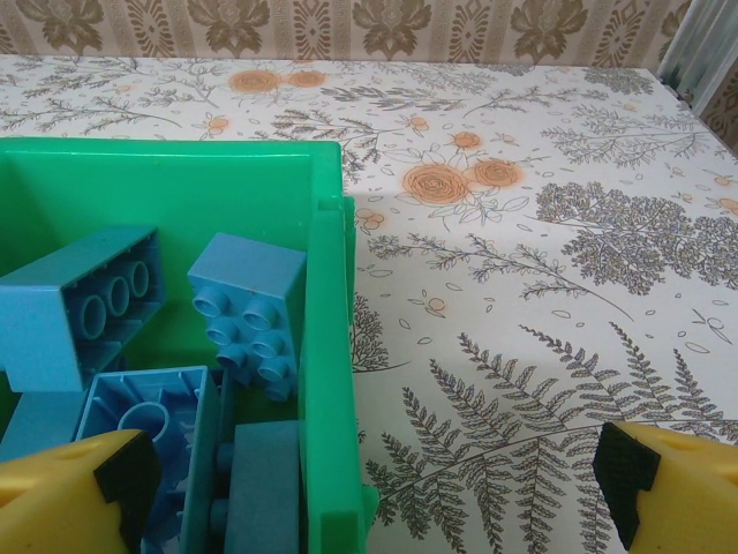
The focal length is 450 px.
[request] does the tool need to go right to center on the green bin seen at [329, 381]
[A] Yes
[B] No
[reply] [B] No
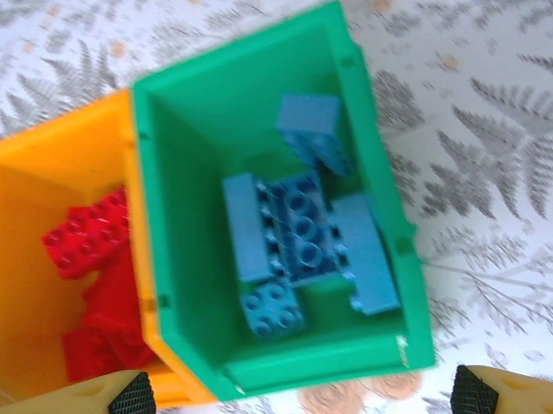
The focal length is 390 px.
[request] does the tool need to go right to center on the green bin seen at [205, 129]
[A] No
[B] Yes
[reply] [A] No
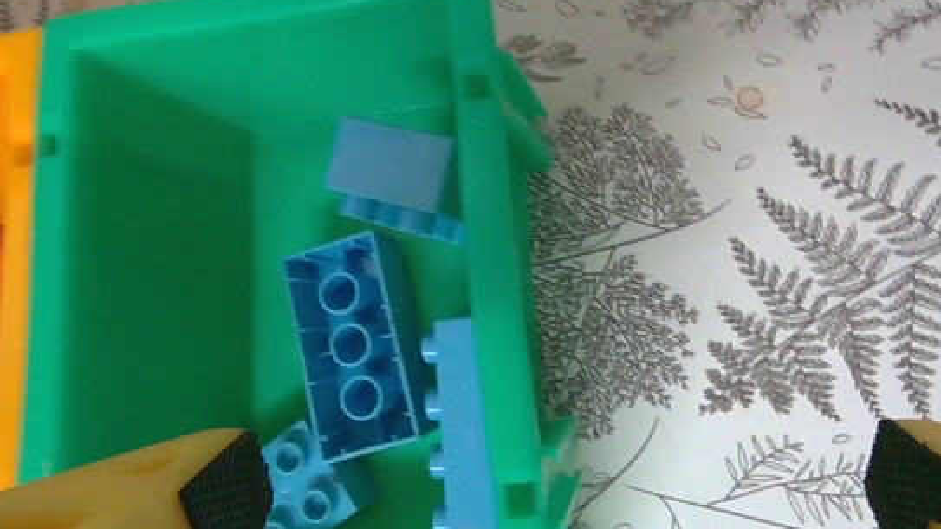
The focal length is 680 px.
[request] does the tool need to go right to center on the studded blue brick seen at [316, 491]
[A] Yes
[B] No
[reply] [B] No
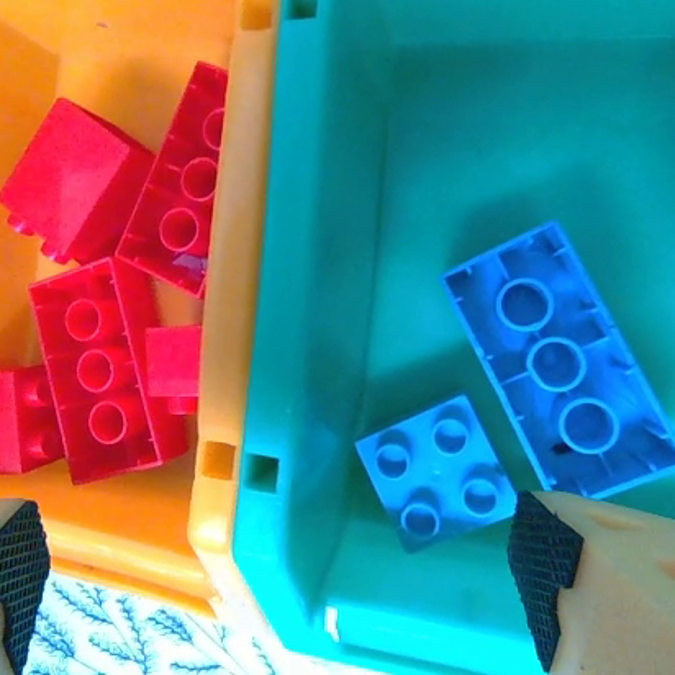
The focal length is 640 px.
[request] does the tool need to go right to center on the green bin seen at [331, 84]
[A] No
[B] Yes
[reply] [B] Yes
